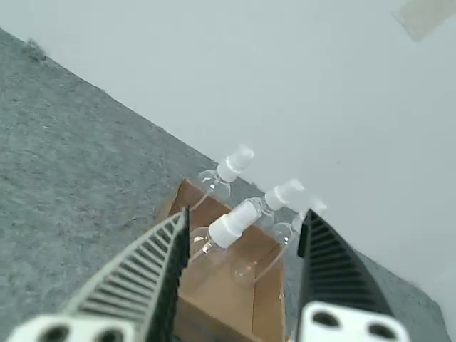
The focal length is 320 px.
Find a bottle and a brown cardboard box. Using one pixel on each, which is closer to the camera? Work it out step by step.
Bottle: pixel (211, 241), depth ≈ 27.0 cm
Brown cardboard box: pixel (226, 311), depth ≈ 36.6 cm
Comparison: 27.0 < 36.6
Answer: bottle
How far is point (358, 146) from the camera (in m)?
0.569
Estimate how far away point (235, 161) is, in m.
0.330
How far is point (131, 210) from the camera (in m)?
0.381
